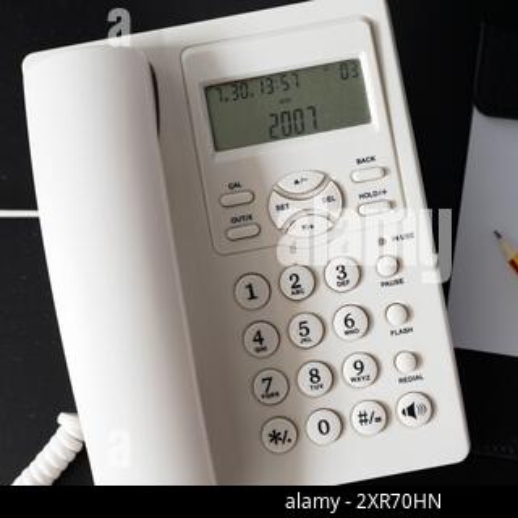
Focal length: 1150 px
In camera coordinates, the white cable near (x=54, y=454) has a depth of fifty-one centimetres.
